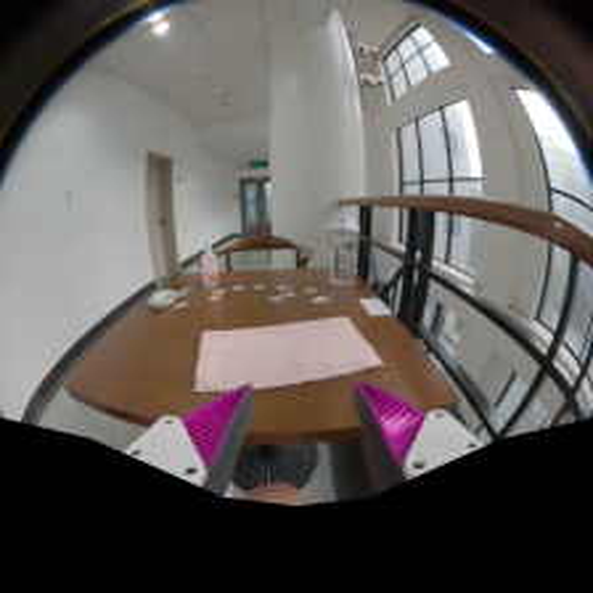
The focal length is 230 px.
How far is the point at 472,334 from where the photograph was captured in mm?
2402

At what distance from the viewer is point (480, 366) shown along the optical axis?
7.083 feet

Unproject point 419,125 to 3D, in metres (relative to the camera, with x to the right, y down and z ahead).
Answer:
(2.928, -4.061, 3.737)

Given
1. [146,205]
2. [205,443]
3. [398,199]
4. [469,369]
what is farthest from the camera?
[146,205]

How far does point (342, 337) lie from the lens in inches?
17.05

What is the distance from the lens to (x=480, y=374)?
2.13 meters

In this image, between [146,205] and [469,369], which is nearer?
[469,369]

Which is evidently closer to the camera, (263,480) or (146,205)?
(263,480)

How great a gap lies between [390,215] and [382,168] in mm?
1568

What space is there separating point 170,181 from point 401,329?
435.9 centimetres

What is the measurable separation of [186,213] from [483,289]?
5.59 metres

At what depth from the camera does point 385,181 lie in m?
5.47

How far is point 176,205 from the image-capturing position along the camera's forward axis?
3.72 metres

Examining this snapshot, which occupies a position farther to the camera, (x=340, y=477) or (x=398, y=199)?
(x=340, y=477)

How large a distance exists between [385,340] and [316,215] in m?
1.50

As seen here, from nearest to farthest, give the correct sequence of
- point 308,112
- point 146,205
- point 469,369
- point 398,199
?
point 398,199
point 308,112
point 469,369
point 146,205

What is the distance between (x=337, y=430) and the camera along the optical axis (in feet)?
0.81

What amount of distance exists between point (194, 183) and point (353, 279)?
5137 millimetres

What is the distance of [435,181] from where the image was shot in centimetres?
390.9

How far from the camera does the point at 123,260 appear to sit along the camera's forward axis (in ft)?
7.50

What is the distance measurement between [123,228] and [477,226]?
17.554 feet

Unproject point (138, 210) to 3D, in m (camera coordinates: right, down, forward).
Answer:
(-2.228, -1.204, 2.528)

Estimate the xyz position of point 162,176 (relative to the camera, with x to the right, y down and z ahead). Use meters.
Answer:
(-2.445, -2.183, 3.265)
